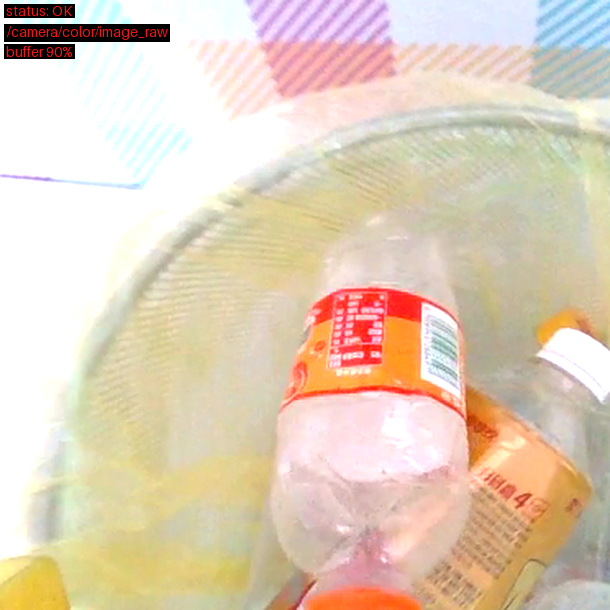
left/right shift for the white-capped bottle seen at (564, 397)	Right by 0.070 metres.
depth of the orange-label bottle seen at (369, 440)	0.184 metres.
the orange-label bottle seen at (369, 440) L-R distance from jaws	Left by 0.003 metres.
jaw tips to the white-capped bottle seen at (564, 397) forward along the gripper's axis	0.144 metres.
